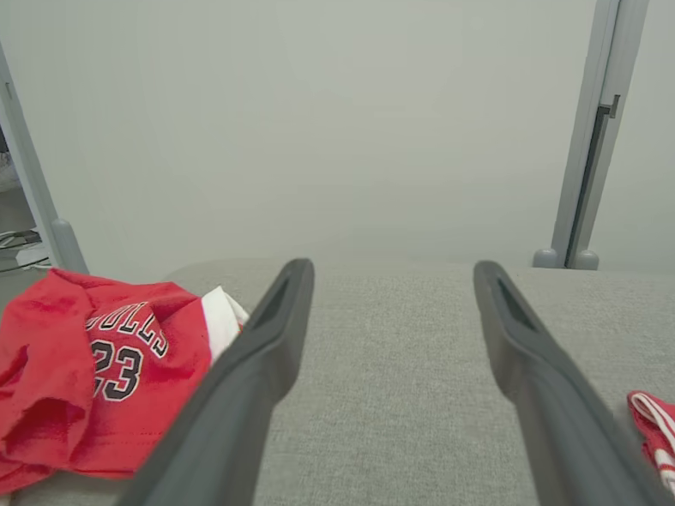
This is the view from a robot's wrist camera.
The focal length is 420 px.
- Tell me which of the spot at (26, 352) and the spot at (611, 253) sits nearer to the lens.
(1) the spot at (26, 352)
(2) the spot at (611, 253)
- (1) the spot at (26, 352)
- Camera distance of the spot at (470, 30)?
(1) 57 centimetres
(2) 17 centimetres
(3) 31 centimetres
- (1) 57 centimetres
- Of the spot at (391, 243) and the spot at (648, 316), which sits deeper in the scene?
(1) the spot at (648, 316)
(2) the spot at (391, 243)
- (2) the spot at (391, 243)
- The spot at (505, 245) is it farther from camera than the spot at (7, 319)?
(1) Yes
(2) No
- (1) Yes
- The spot at (7, 319) from the spot at (391, 243), distance?
(1) 29 centimetres
(2) 15 centimetres
(3) 8 centimetres
(4) 56 centimetres
- (4) 56 centimetres
- How far from the spot at (505, 245) is the spot at (648, 316)?
(1) 40 centimetres
(2) 59 centimetres
- (1) 40 centimetres
- The spot at (26, 352) and the spot at (611, 253): distance?
(1) 77 centimetres
(2) 109 centimetres
(3) 220 centimetres
(4) 155 centimetres
- (1) 77 centimetres
